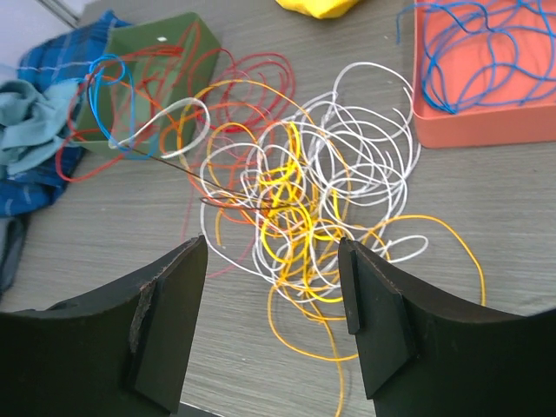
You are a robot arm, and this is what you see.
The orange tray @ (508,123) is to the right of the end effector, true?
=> yep
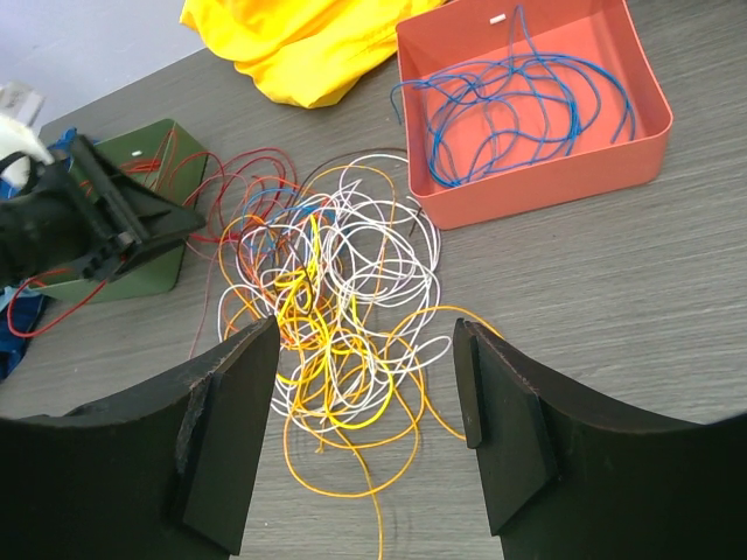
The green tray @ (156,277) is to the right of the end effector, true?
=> nope
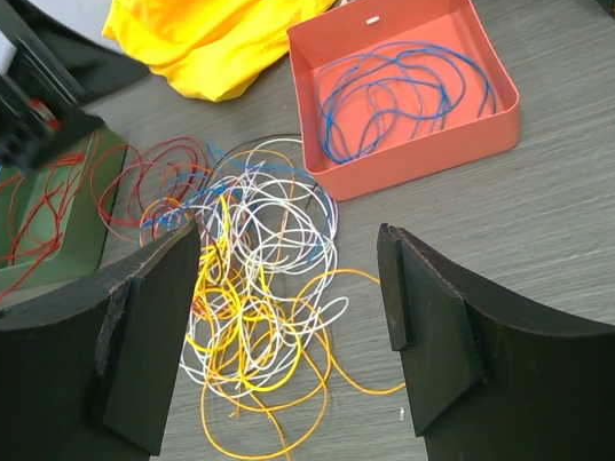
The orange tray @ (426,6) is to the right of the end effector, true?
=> yep
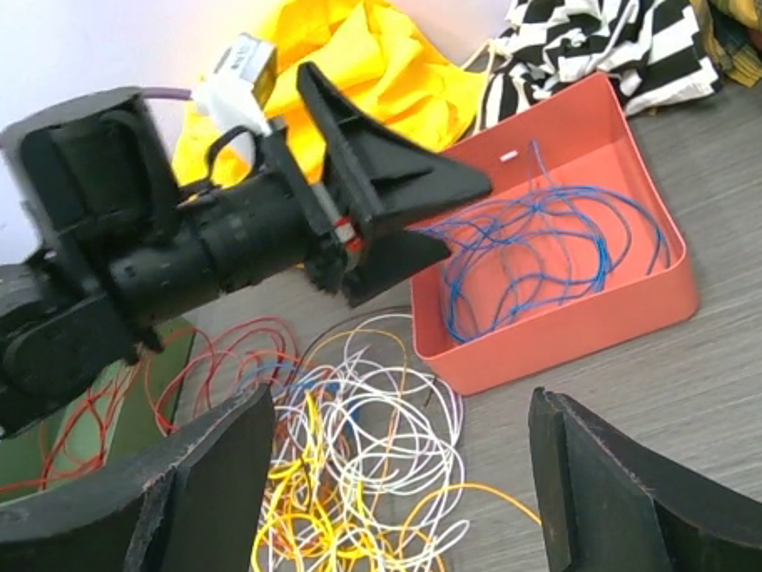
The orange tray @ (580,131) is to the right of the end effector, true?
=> yep
